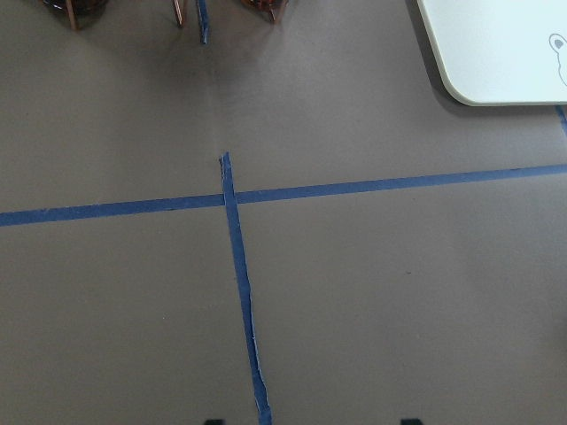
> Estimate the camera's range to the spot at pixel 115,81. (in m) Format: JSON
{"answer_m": 0.338}
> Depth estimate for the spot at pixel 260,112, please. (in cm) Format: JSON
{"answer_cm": 36.7}
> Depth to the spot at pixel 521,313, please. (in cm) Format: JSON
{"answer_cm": 38.2}
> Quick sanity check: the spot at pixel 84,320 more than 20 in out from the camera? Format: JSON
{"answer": false}
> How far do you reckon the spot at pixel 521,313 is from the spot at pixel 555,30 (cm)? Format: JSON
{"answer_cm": 36.2}
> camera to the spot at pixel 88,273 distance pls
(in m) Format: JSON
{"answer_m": 0.292}
